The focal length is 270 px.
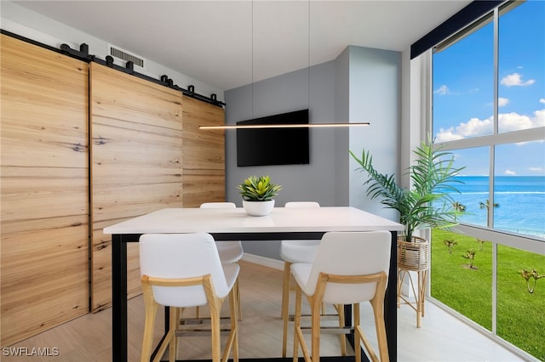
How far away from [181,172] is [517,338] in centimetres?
356

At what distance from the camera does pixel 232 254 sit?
2.01 meters

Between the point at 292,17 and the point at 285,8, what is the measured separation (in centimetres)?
14

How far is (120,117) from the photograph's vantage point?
8.95ft

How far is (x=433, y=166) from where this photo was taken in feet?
7.71

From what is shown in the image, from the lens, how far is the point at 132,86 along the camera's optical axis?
2.83m

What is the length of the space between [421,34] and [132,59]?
295cm

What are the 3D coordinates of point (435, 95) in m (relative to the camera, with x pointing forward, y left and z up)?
(2.76, -1.66, 0.87)

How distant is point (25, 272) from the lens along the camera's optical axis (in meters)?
2.09

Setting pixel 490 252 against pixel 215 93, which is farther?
pixel 215 93

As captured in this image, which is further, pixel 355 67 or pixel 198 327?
pixel 355 67

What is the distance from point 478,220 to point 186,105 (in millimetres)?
3432

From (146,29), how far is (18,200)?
5.85 feet

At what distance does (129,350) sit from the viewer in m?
1.92

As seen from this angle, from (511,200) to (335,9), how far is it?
6.60 feet

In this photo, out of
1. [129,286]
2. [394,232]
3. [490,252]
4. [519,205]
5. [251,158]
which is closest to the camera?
[394,232]

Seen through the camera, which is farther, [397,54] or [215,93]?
[215,93]

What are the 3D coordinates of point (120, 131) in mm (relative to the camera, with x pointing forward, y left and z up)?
(2729, 1529, 501)

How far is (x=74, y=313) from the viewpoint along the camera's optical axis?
2387mm

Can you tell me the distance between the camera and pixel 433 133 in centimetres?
278

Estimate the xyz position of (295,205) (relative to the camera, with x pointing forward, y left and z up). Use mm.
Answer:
(2398, -207, -215)

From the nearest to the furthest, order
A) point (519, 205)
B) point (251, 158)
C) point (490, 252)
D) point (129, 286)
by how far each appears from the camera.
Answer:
1. point (519, 205)
2. point (490, 252)
3. point (129, 286)
4. point (251, 158)

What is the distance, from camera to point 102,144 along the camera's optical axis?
8.42ft
